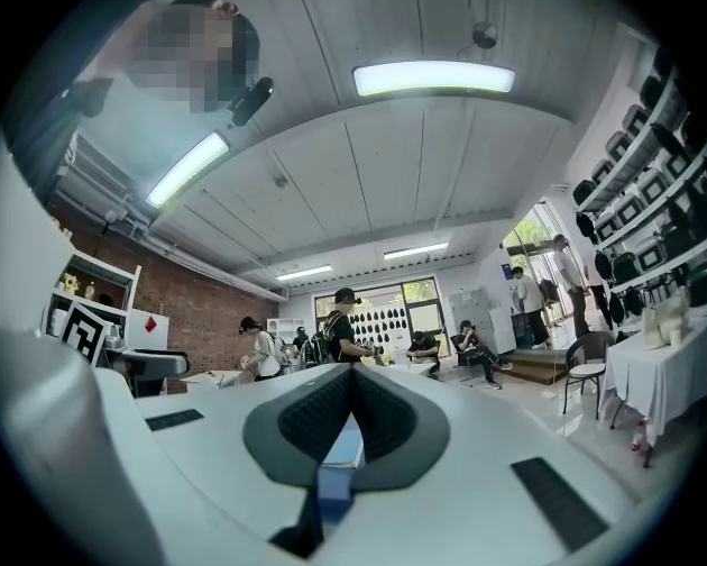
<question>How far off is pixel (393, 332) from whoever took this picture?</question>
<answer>4.29 meters</answer>
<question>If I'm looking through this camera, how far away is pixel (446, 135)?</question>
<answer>1.25 meters</answer>
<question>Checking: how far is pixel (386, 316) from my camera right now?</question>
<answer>4.47 meters</answer>
